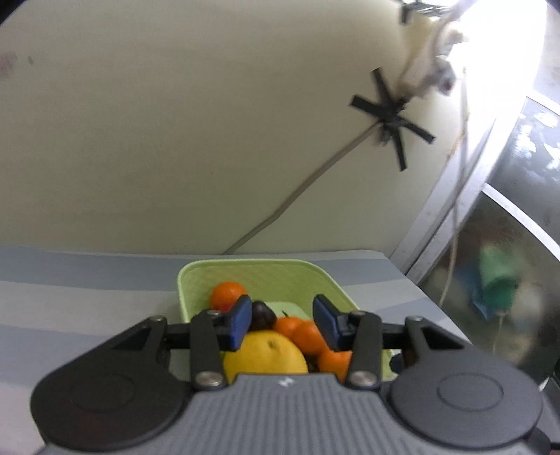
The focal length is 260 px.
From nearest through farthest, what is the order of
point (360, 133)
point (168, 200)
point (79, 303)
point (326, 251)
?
point (79, 303) < point (168, 200) < point (360, 133) < point (326, 251)

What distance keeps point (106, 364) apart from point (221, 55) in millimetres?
268

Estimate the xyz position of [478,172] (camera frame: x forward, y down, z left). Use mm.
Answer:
(471, -161, -450)

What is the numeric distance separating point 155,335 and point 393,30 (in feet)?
1.384

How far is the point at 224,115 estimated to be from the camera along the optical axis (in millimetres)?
252

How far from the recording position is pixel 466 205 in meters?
0.506

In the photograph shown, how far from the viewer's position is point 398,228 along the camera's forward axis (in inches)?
22.32

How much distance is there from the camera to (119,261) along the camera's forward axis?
27.2 cm

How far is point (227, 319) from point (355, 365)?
0.062 metres

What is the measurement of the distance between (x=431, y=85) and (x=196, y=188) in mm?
354

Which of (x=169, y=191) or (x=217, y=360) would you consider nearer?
(x=217, y=360)

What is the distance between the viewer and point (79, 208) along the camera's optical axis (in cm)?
22.5

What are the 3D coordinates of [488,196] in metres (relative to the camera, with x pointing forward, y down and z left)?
(0.464, -0.102, -0.468)

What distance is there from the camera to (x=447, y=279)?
565 mm

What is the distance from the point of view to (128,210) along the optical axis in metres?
0.261

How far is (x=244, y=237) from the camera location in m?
0.374

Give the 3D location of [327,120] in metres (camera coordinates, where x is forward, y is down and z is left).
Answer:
(0.313, -0.157, -0.054)

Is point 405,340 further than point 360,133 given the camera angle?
No

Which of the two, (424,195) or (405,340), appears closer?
(405,340)

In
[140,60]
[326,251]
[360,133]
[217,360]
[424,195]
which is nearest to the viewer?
[217,360]

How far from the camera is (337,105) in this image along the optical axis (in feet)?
0.997

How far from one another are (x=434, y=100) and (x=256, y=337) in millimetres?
477

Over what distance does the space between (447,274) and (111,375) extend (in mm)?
691
